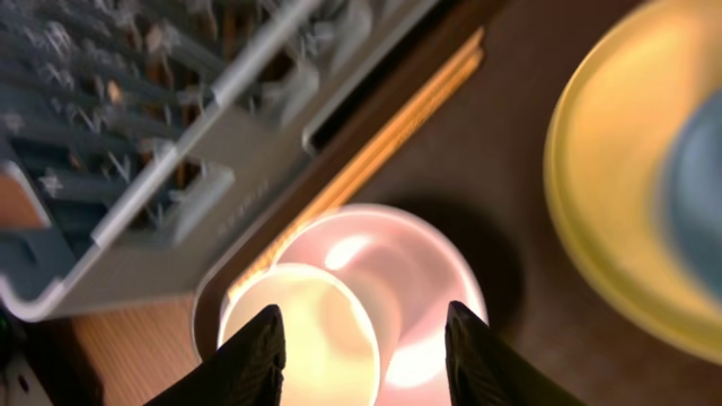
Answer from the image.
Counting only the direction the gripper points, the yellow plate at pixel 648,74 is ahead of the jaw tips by 13.1 cm.
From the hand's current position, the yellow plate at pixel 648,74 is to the right.
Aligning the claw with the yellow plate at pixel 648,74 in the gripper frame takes 15.3 cm right and 5.2 cm up.
